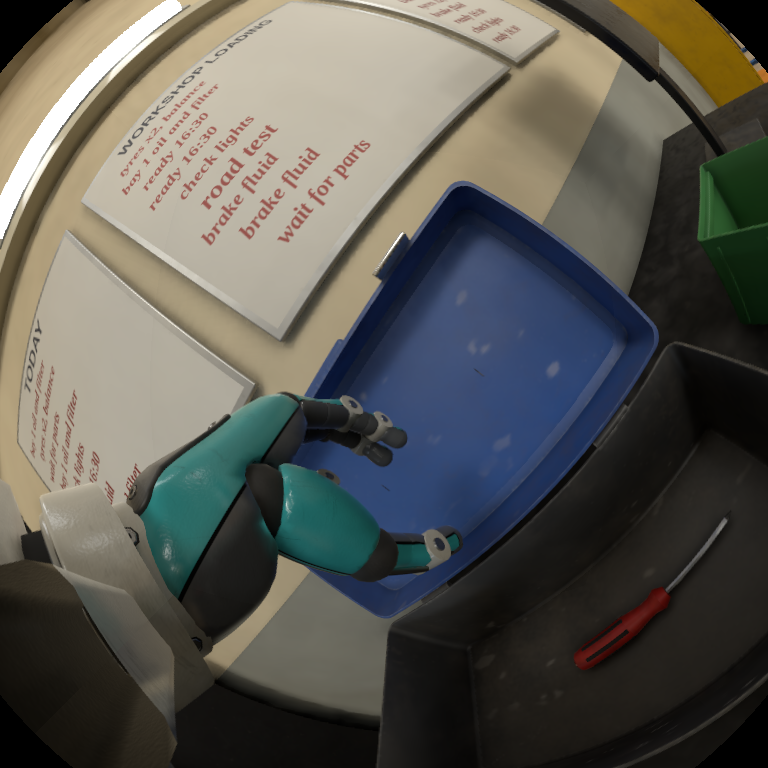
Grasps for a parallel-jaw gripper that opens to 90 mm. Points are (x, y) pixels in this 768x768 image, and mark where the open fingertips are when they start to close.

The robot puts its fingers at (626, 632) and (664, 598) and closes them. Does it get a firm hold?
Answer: No

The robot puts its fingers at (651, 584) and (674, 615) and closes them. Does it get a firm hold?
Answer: Yes

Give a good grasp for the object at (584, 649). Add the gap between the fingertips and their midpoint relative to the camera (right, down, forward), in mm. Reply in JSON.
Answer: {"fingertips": [[650, 585], [674, 615]], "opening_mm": 41, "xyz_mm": [227, 176, 117]}

